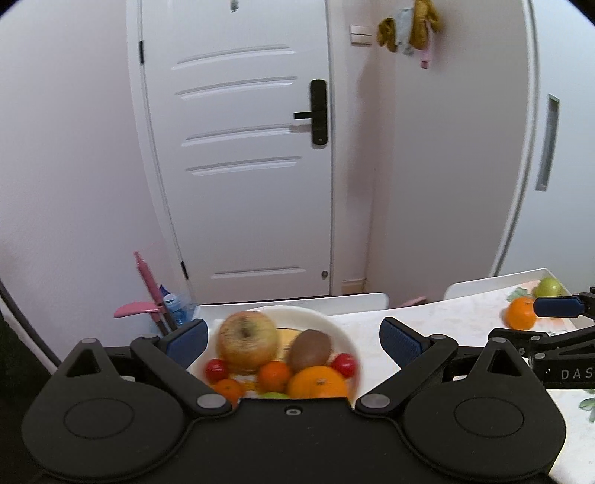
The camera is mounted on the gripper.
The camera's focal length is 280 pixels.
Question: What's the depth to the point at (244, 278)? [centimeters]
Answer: around 142.9 cm

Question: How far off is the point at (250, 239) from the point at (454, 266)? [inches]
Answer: around 36.5 in

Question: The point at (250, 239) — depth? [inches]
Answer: around 51.5 in

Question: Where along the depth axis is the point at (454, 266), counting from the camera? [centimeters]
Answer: around 62.7 cm

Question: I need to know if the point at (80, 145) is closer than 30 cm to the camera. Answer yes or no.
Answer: no

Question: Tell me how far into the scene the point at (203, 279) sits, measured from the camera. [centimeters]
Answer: around 141.6 cm

